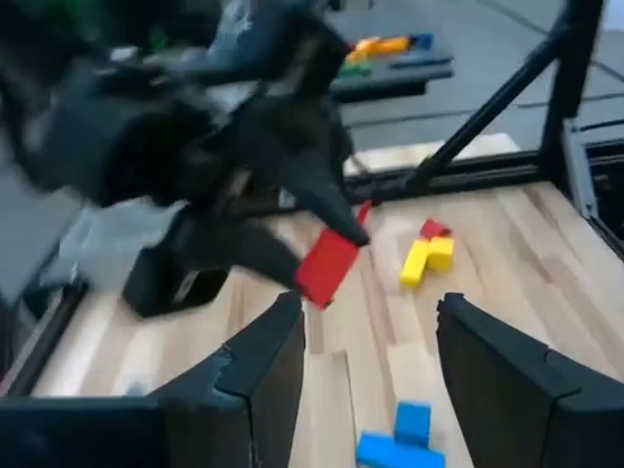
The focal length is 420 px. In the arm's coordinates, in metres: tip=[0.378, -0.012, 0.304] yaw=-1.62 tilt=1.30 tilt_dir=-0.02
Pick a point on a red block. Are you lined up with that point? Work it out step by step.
Red block: at (329, 265)
Spot straight below the gripper: below the image
Offset right in the image ≈ -0.018 m
Offset up in the image ≈ 0.076 m
Image right, in the arm's axes = (cos(yaw), sin(yaw)) = (cos(-1.62), sin(-1.62)) = (-0.049, -0.999)
Image up, in the arm's axes = (-sin(yaw), cos(yaw)) = (0.999, -0.049)
Move = offset right * image right + offset up * image up = -0.018 * (-0.049, -0.999) + 0.076 * (0.999, -0.049) = (0.077, 0.014) m
New position = tip + move = (0.378, -0.012) + (0.077, 0.014) = (0.455, 0.002) m
Length of the move = sqrt(0.077^2 + 0.014^2) = 0.078 m
Lined up (within 0.02 m)? 0.078 >= 0.02, so no
